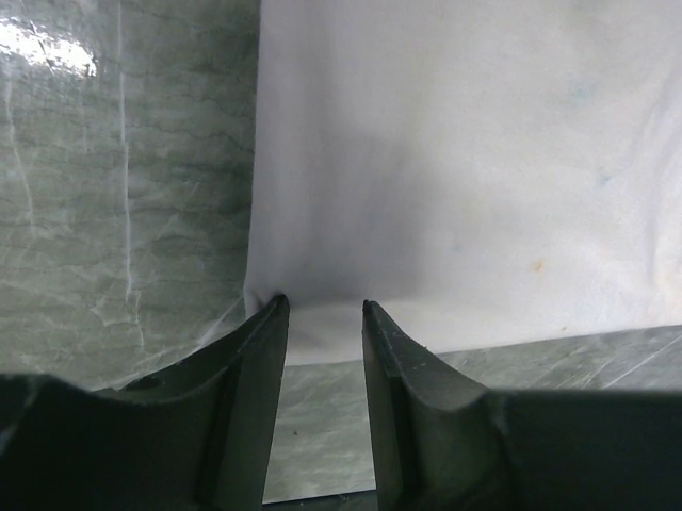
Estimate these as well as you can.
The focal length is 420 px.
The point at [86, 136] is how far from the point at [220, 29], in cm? 4.1 cm.
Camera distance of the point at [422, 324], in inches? 7.1 in.
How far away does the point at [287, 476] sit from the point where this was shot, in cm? 24.6 cm.
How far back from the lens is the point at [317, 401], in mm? 203 mm.
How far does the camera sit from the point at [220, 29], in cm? 9.4 cm.
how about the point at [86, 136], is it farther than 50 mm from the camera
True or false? True.
